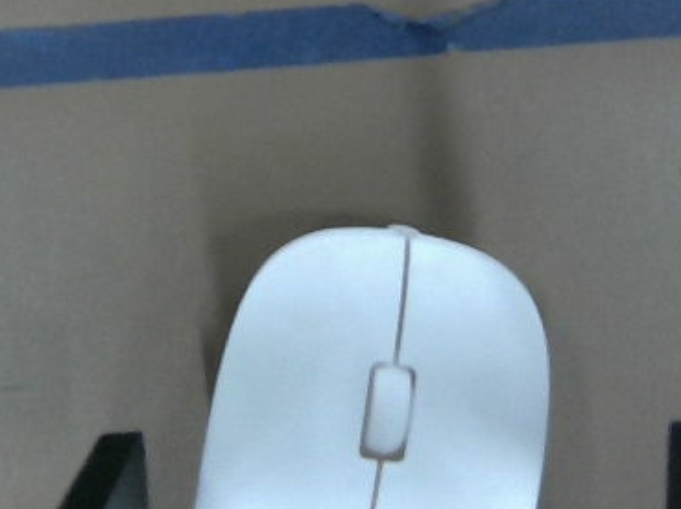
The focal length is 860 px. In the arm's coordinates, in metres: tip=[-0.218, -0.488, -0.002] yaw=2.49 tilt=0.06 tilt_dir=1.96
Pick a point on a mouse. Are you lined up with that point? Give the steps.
Mouse: pixel (371, 430)
Going straight down, the gripper lands at: (400, 445)
Gap right in the picture ≈ -0.007 m
Gap up in the picture ≈ 0.015 m
Picture right, in the arm's axes = (cos(yaw), sin(yaw)) = (cos(2.49), sin(2.49)) = (-0.795, 0.606)
Picture up, in the arm's axes = (-sin(yaw), cos(yaw)) = (-0.606, -0.795)
Move = gap right × picture right + gap up × picture up = -0.007 × (-0.795, 0.606) + 0.015 × (-0.606, -0.795) = (-0.004, -0.016) m
Target = tip + move = (-0.218, -0.488) + (-0.004, -0.016) = (-0.222, -0.504) m
Distance to move = √((-0.004)² + (-0.016)²) = 0.016 m
Lined up (within 0.02 m)? 0.016 < 0.02, so yes
